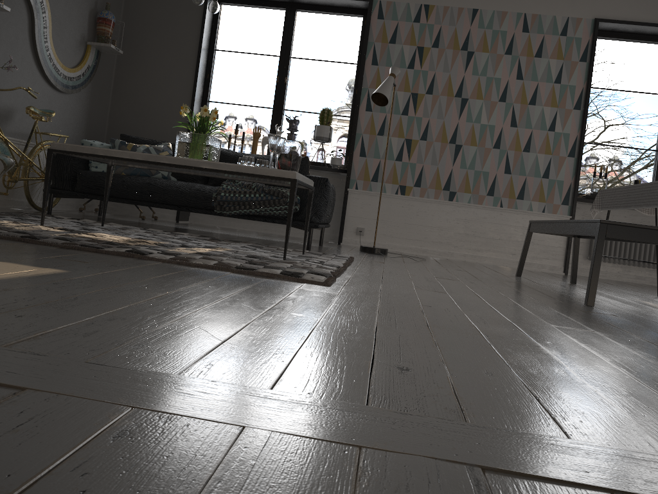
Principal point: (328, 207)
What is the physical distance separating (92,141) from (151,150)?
1.62 ft

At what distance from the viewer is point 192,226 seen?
19.3 feet

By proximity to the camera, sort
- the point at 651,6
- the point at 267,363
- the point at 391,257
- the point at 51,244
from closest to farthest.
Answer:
the point at 267,363 → the point at 51,244 → the point at 391,257 → the point at 651,6

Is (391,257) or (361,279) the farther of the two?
(391,257)

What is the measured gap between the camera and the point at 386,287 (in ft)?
8.55

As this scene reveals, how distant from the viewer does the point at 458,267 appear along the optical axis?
476 centimetres

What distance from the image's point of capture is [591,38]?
5803mm

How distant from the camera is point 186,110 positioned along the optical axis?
3470 millimetres

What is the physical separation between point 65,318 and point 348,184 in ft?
15.9

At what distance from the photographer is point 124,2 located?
6.34 meters

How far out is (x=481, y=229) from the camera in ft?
19.2

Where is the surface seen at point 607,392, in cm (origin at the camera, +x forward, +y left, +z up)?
(121, -59, -39)

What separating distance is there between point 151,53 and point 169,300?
531cm

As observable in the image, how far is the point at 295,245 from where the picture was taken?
486 centimetres

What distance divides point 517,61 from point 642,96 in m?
34.6

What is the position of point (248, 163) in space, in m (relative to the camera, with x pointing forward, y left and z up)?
(3.49, 0.49, 0.28)

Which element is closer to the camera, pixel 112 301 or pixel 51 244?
pixel 112 301

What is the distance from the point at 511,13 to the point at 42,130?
15.6 feet

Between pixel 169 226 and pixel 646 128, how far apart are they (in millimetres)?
36965

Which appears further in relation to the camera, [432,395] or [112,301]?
[112,301]

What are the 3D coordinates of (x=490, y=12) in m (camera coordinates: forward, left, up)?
(5.92, -1.68, 2.03)

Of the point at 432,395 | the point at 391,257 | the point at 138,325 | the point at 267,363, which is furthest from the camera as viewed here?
the point at 391,257

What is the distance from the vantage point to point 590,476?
0.74 meters
